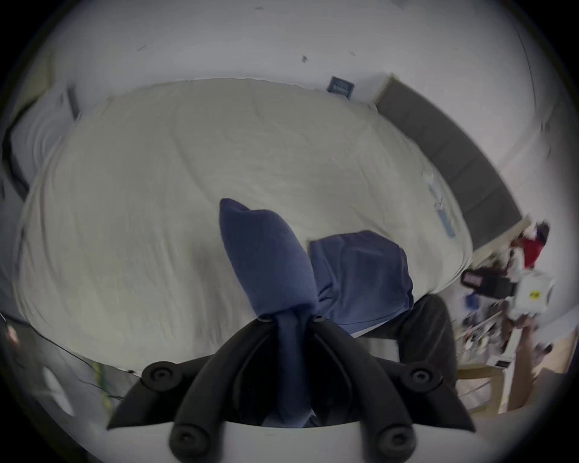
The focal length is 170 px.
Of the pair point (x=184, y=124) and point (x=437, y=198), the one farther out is point (x=437, y=198).
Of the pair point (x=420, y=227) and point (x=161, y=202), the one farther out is point (x=420, y=227).
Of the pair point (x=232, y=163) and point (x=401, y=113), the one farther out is point (x=401, y=113).
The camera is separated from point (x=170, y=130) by 363 mm.
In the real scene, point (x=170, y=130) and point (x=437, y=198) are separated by 909 mm, point to point.
